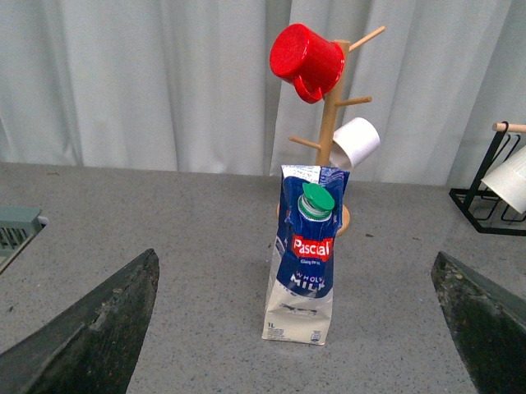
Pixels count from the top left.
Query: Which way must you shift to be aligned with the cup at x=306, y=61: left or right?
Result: Right
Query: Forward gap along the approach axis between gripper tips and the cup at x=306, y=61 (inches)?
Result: 13.2 in
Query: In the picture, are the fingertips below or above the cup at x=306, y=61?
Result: Below
